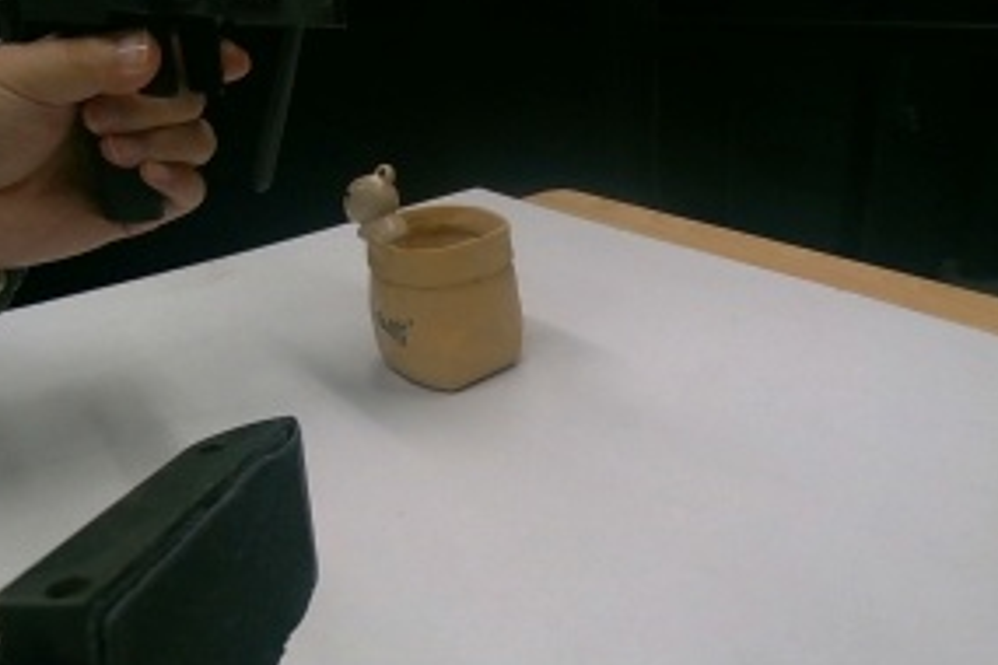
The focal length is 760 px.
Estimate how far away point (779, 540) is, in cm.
28.4
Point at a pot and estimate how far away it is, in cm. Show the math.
Location: (449, 299)
Edge pixels: (369, 291), (512, 259)
Size in pixels = √((512 − 369)² + (291 − 259)²) = 147 px
Physical size ≈ 7.5 cm
Distance = focal length × physical size / size in pixels = 760 × 7.5 / 147 = 38.8 cm
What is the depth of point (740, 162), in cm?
160.3
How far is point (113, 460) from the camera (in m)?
0.351
